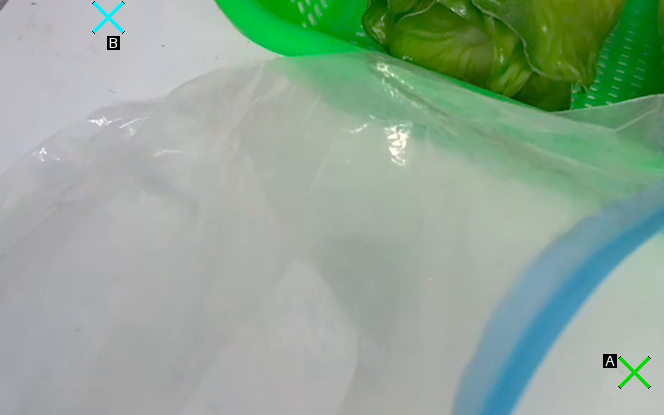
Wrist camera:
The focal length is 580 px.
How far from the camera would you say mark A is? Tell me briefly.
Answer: About 267 millimeters from the camera.
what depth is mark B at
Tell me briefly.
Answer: Roughly 408 millimeters.
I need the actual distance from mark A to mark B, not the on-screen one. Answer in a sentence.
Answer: I'd say 378 millimeters.
